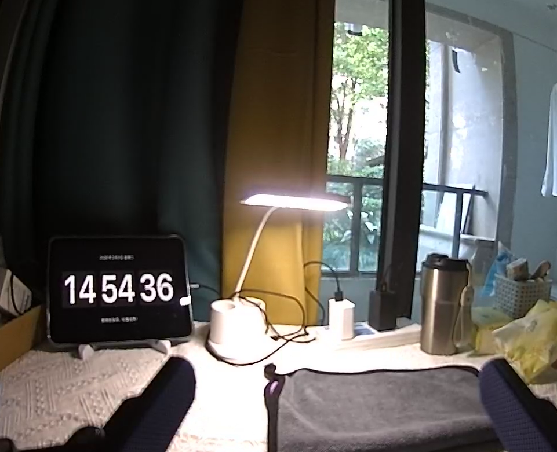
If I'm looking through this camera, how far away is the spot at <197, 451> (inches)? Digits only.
11.5
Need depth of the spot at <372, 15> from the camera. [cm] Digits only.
202.4
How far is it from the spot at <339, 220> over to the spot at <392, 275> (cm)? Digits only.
155.2
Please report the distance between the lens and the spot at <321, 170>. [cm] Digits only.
59.7
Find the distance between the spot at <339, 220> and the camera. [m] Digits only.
2.280
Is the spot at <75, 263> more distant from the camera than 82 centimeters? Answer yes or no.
No.
